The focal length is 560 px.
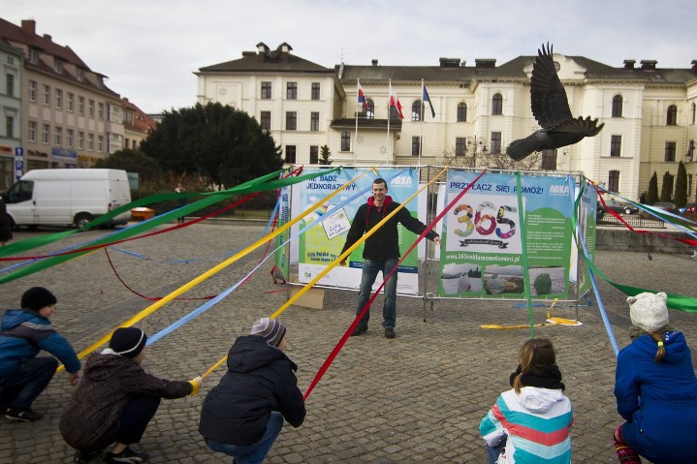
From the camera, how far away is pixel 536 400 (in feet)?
9.81

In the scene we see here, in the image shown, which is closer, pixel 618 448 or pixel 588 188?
pixel 618 448

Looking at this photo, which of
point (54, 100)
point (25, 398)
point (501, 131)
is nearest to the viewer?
point (25, 398)

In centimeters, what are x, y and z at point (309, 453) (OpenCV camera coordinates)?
(-29, 164, 414)

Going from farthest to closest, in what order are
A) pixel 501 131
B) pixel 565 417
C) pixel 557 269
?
1. pixel 501 131
2. pixel 557 269
3. pixel 565 417

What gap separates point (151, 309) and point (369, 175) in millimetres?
4872

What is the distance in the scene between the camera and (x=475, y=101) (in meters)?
64.9

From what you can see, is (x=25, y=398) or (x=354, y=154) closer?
(x=25, y=398)

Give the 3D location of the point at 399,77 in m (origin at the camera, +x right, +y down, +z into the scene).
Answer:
(6.33, -18.94, 68.06)

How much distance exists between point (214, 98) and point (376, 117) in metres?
19.1

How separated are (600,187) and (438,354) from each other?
3832mm

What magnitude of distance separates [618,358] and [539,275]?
5025 mm

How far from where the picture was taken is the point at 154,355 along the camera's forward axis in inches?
247

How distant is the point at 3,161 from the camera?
4458cm

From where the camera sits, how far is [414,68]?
69.5m

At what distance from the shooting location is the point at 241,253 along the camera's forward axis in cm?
506

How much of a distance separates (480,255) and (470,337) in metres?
1.36

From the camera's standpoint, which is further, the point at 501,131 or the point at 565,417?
the point at 501,131

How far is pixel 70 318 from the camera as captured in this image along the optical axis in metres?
8.03

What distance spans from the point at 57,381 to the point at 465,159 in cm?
4013

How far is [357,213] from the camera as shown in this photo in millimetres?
7650

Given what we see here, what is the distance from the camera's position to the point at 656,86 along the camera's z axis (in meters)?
63.5

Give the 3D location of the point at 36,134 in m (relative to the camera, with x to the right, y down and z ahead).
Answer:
(-27.11, -8.52, 49.00)
